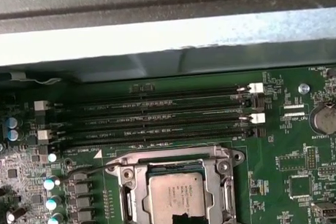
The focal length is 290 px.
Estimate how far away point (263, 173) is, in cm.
21.4
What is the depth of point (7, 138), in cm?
21.3
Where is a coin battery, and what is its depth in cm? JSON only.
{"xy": [327, 119], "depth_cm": 20.6}
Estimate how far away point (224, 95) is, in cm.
20.9
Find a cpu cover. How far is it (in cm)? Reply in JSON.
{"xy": [128, 190], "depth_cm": 21.2}
